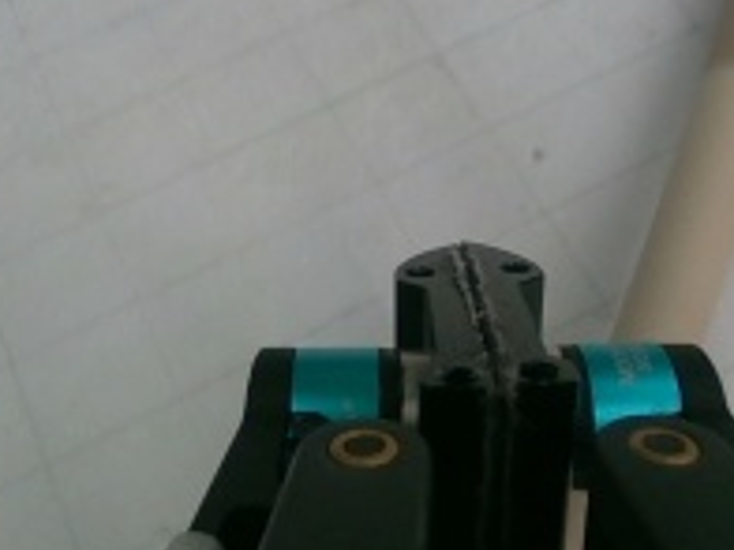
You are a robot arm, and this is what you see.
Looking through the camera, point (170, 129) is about 156 millimetres away.
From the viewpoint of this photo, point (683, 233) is 137 millimetres away.
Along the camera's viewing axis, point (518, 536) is 74 millimetres out.
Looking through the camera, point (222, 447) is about 133 millimetres away.
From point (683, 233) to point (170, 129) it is 95 millimetres.
